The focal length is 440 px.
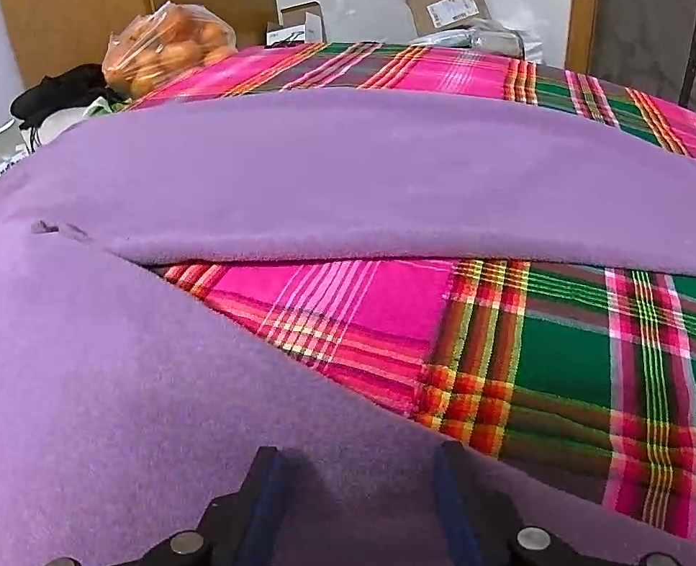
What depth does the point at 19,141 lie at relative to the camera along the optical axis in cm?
64.0

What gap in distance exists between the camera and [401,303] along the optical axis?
173 mm

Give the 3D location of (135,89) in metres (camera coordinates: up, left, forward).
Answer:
(0.403, 0.425, 0.760)

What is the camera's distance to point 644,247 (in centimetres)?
18.5

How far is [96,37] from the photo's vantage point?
0.98m

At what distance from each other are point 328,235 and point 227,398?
9.2cm

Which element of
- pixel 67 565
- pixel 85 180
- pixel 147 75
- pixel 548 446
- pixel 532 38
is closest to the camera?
pixel 67 565

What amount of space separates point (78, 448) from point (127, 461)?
0.079 ft

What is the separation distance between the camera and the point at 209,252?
7.89 inches

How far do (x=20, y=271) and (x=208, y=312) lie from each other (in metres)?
0.14

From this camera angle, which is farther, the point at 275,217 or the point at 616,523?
the point at 275,217

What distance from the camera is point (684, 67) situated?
1.06m

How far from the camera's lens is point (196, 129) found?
311mm

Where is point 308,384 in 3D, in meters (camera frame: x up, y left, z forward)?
(-0.032, 0.013, 0.136)

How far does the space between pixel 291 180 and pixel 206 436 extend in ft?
0.51

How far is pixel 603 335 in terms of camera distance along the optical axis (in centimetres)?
15.3

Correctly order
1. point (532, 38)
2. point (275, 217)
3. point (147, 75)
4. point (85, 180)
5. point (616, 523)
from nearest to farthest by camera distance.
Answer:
point (616, 523) < point (275, 217) < point (85, 180) < point (147, 75) < point (532, 38)

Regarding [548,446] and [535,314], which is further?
[535,314]

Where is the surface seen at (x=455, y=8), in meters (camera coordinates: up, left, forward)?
(0.751, -0.276, 0.999)

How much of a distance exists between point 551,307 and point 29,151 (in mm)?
867

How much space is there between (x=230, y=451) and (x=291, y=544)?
0.116 feet

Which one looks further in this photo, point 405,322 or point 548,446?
point 405,322

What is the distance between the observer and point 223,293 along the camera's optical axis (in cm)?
18.7
